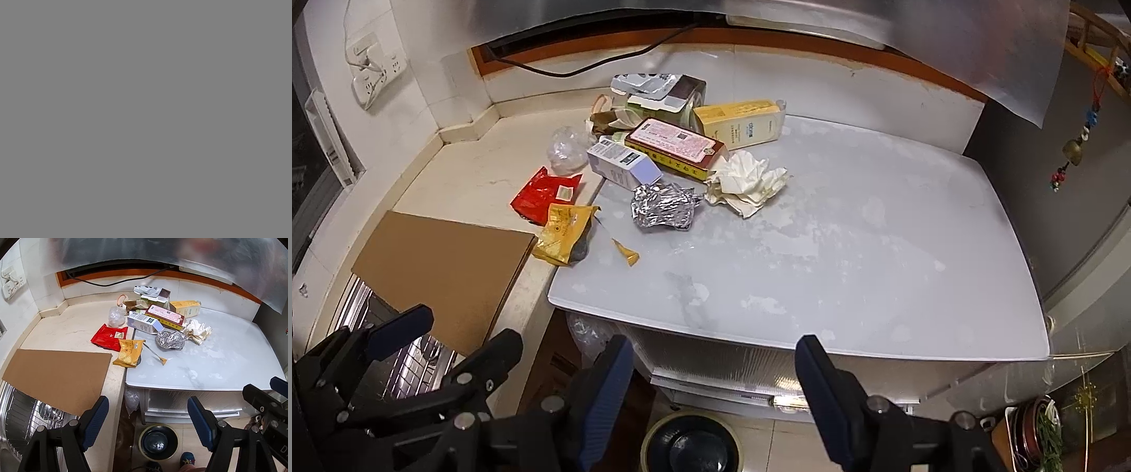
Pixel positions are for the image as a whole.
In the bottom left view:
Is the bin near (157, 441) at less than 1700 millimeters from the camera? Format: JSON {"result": true}
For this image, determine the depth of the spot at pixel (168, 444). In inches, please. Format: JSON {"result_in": 27}
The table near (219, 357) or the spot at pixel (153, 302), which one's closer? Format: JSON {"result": "table near (219, 357)"}
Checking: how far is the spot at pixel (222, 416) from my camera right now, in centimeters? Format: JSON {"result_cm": 49}
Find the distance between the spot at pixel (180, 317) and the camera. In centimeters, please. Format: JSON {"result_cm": 38}
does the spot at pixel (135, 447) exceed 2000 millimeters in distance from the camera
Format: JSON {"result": false}
